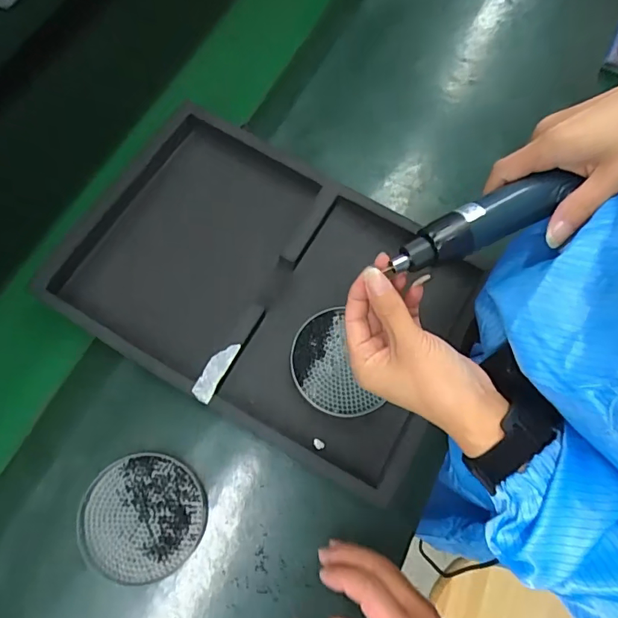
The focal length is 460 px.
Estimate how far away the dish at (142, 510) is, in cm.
44.0
